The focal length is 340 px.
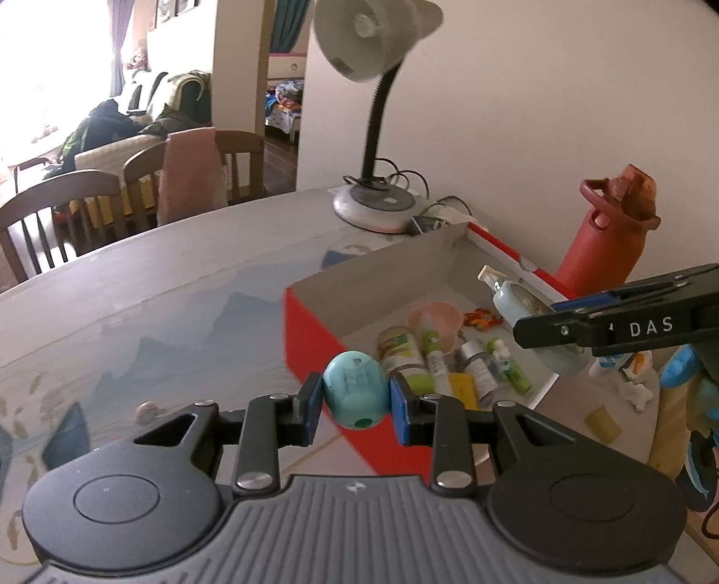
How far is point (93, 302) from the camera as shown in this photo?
0.368m

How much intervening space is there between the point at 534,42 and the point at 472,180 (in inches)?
13.65

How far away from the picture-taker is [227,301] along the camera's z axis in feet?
1.354

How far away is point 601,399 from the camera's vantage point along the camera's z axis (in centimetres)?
36.0

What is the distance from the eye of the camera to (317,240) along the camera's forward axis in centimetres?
54.5

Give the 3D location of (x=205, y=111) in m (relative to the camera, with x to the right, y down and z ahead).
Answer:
(-0.890, -1.057, 1.634)

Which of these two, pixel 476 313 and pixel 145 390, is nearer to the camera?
pixel 145 390

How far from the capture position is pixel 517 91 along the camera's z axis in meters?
0.527

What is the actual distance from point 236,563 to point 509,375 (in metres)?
0.391

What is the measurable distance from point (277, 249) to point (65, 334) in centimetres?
34.3

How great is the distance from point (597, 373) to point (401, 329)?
29.6cm

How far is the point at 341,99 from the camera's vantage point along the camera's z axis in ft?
2.953

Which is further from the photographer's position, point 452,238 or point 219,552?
point 452,238

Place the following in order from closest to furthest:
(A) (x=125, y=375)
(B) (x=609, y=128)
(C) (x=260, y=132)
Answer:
1. (A) (x=125, y=375)
2. (B) (x=609, y=128)
3. (C) (x=260, y=132)

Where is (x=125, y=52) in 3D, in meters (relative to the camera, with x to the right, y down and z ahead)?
(-2.841, -2.965, 2.626)

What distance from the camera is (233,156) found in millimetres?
963

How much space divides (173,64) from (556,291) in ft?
10.021

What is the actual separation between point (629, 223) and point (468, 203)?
1.482 feet

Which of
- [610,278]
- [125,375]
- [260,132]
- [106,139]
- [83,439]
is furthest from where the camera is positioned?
[260,132]

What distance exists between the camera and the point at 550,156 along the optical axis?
0.536m

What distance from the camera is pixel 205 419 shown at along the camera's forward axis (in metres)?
0.081

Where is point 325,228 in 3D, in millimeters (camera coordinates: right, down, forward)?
(-58, -108, 575)

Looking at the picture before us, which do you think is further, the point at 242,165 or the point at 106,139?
the point at 106,139
